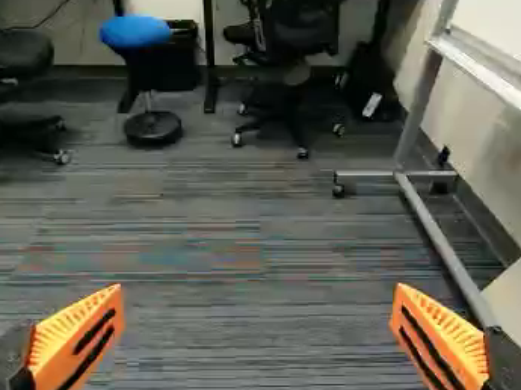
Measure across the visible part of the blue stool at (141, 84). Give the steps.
Physical span ≈ 61.3 cm
Opposite edges: (134, 16), (148, 145)
Span in pixels = √((148 - 134)² + (145 - 16)²) = 130 px
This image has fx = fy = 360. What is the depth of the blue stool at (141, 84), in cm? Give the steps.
Depth = focal length · physical span / span in pixels = 360 · 61.3 / 130 = 169.8 cm
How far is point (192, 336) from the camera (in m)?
1.104
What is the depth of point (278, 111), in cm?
219.5
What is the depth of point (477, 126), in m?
1.499
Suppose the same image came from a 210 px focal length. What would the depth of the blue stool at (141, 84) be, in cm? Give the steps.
Depth = focal length · physical span / span in pixels = 210 · 61.3 / 130 = 99.0 cm
